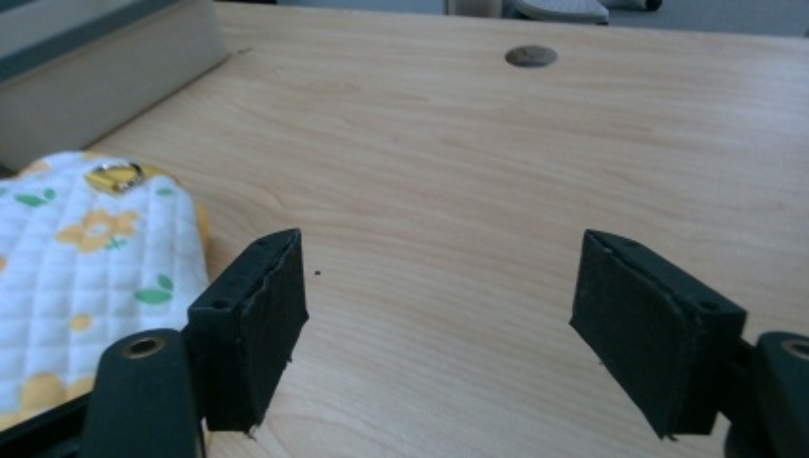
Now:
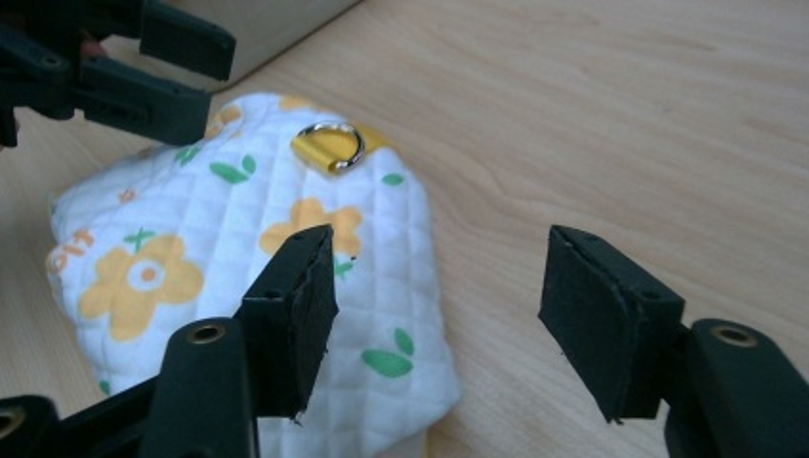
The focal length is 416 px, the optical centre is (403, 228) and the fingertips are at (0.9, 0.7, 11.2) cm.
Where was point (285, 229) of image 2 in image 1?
[78, 228]
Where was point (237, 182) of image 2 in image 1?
[39, 205]
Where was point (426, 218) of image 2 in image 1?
[191, 213]
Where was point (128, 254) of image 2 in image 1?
out of view
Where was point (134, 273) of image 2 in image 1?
out of view
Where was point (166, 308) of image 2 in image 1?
out of view
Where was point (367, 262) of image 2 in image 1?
[139, 239]
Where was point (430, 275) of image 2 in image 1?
[194, 248]
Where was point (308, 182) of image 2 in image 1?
[99, 200]
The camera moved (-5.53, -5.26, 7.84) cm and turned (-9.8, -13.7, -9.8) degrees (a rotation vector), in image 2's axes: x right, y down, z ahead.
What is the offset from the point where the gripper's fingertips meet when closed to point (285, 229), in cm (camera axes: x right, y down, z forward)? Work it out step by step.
Same point in image 1: (78, 228)
Lens distortion: small
Without the rotation = (78, 228) rotated by (9.8, 13.7, 9.8) degrees = (219, 120)
Disparity in y = 120 - 229 = -109 px
Pixels from centre = 120 - 228 = -108 px
Depth = (focal length * move down - pixels from centre * move ahead) / disparity = (416 * (-5.26) - (-108) * 7.84) / (-109) = (-2188.16 - (-846.72)) / (-109) = -1341.44 / (-109) = 12.3 cm
Right of the camera = (x - centre x) * depth / focal length = (285 - 403) * 12.3 / 416 = -3.5 cm
Down from the camera = (y - centre y) * depth / focal length = (229 - 228) * 12.3 / 416 = 0.0 cm
From the fingertips = (right, down, depth) - fingertips = (-3.5, 0.0, 12.3) - (0.9, 0.7, 11.2) = (-4.4, -0.7, 1.1) cm
Between the fingers? maybe
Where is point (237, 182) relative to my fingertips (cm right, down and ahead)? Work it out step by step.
Same point in image 1: (39, 205)
Lens distortion: small
Without the rotation = (39, 205) rotated by (9.8, 13.7, 9.8) degrees = (191, 94)
Disparity in y = 94 - 182 = -88 px
Pixels from centre = 94 - 228 = -134 px
Depth = (focal length * move down - pixels from centre * move ahead) / disparity = (416 * (-5.26) - (-134) * 7.84) / (-88) = (-2188.16 - (-1050.56)) / (-88) = -1137.6 / (-88) = 12.9 cm
Right of the camera = (x - centre x) * depth / focal length = (237 - 403) * 12.9 / 416 = -5.1 cm
Down from the camera = (y - centre y) * depth / focal length = (182 - 228) * 12.9 / 416 = -1.4 cm
From the fingertips = (right, down, depth) - fingertips = (-5.1, -1.4, 12.9) - (0.9, 0.7, 11.2) = (-6.0, -2.1, 1.7) cm
Between the fingers? no
